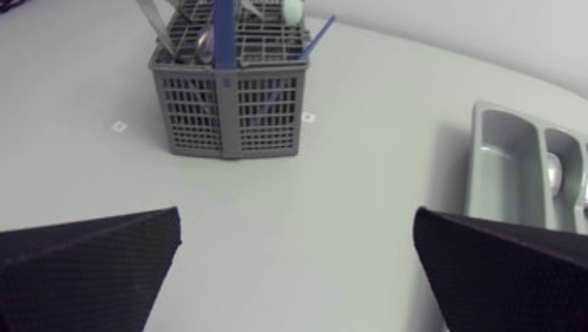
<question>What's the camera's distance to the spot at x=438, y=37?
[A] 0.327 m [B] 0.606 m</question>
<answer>[B]</answer>
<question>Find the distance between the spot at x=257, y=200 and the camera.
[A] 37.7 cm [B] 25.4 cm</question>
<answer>[A]</answer>
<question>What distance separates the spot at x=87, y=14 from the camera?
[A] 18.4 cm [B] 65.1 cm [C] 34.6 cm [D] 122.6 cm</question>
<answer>[B]</answer>
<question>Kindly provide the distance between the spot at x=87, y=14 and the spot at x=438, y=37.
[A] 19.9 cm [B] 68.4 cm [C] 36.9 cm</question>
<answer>[B]</answer>
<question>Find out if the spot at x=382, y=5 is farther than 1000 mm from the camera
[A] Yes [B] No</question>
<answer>[B]</answer>
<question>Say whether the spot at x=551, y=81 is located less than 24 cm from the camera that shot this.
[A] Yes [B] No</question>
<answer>[B]</answer>
